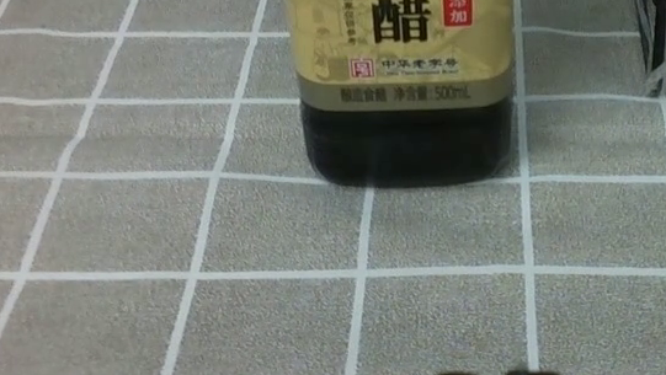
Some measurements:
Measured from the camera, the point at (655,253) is 31.5 centimeters away.
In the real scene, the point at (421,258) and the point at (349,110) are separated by 4.9 centimeters, point to point.
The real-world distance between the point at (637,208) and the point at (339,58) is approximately 10.0 centimeters.
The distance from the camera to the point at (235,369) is 30.0 centimeters.
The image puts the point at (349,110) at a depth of 32.9 centimeters.
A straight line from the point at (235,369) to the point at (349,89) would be 8.6 centimeters long.
